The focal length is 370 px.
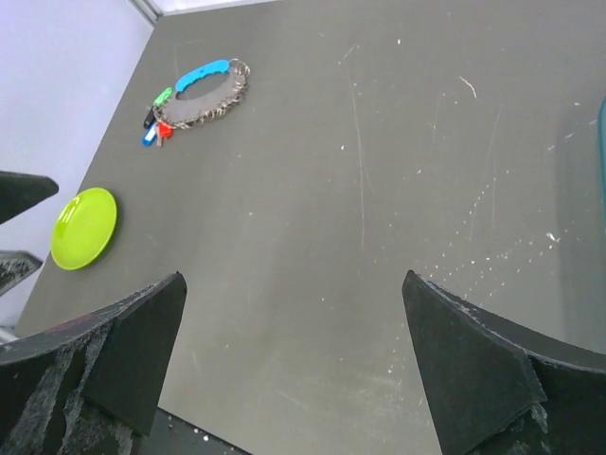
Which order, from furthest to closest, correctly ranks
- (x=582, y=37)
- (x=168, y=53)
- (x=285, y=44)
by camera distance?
(x=168, y=53), (x=285, y=44), (x=582, y=37)

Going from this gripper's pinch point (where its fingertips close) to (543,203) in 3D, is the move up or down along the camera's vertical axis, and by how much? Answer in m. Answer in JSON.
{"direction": "up", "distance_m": 0.050}

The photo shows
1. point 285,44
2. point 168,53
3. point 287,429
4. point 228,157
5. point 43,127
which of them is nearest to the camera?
point 287,429

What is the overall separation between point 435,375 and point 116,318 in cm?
9.5

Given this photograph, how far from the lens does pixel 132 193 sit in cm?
64.9

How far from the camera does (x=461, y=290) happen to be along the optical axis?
399 mm

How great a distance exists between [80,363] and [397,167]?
0.45 m

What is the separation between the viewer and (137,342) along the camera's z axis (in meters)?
0.11

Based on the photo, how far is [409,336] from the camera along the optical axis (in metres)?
0.40

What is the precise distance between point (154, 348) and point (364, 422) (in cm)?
33.6

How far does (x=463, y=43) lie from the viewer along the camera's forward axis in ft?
1.66

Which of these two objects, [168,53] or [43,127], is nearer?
[43,127]

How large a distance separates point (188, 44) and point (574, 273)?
2.472 ft

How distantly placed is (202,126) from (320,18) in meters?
0.27

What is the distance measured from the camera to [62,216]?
675mm

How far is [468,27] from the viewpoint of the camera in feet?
1.68

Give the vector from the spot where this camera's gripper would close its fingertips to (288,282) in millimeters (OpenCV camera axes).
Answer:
(-15, 47, 330)

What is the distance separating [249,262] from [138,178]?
0.967 ft

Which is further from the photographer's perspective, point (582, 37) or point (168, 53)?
point (168, 53)

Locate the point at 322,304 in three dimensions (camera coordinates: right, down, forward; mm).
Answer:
(24, 90, 452)

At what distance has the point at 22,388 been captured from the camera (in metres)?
0.06

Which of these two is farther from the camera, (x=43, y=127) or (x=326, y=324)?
(x=43, y=127)

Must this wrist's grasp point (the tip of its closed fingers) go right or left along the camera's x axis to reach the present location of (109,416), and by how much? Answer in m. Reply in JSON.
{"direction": "left", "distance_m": 0.045}

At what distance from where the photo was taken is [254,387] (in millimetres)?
448

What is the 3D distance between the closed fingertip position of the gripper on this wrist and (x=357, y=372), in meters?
0.30

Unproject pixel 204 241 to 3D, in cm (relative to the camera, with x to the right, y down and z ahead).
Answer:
(-14.7, 1.6, 55.3)

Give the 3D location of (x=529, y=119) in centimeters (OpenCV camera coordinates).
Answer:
(26.8, -13.1, 43.4)
